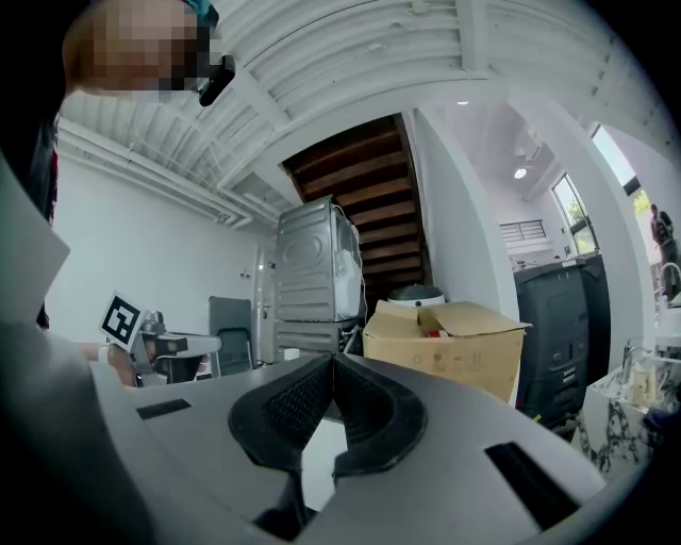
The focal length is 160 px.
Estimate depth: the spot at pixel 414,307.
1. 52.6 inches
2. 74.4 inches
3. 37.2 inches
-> 3
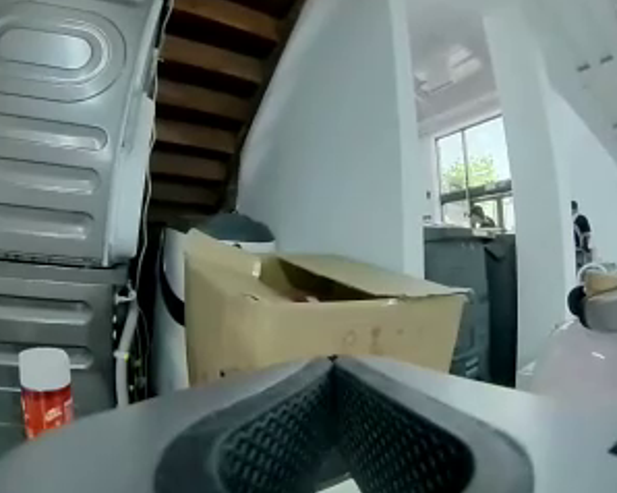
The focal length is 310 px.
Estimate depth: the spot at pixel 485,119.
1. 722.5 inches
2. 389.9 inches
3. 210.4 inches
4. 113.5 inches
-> 3
